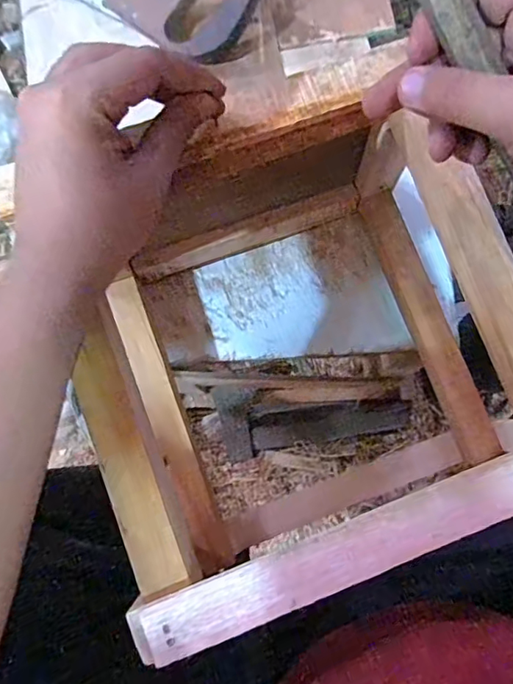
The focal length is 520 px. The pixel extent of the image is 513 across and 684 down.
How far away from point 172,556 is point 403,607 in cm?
19.8

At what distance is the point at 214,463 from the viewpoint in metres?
0.792

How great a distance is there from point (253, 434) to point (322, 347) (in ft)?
1.064

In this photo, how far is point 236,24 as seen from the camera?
0.535 metres

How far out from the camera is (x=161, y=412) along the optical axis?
0.445 meters

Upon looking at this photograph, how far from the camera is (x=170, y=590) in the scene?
0.947 feet

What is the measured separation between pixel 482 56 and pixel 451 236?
0.384 ft

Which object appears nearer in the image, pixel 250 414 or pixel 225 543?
pixel 225 543

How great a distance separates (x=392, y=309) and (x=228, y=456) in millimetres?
396

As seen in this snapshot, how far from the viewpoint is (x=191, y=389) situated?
0.792m

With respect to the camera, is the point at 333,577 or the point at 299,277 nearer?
the point at 333,577

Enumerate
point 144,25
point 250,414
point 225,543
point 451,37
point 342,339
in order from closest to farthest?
point 451,37
point 225,543
point 342,339
point 144,25
point 250,414

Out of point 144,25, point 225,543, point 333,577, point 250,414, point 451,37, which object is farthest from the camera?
point 250,414

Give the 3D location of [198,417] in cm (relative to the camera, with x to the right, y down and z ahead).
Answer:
(-8.4, 11.5, 79.7)

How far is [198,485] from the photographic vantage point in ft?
1.457

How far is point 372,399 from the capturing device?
77.9cm

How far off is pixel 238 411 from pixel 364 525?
19.87 inches

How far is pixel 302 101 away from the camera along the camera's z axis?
0.322 meters

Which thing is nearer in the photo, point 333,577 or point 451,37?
point 451,37

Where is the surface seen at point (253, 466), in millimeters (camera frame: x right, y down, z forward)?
(-2, 188, 784)

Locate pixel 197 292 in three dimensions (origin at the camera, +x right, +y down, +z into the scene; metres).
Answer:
(-0.055, -0.047, 0.513)

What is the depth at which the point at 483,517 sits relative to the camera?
282 mm

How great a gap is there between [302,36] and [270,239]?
0.832 feet
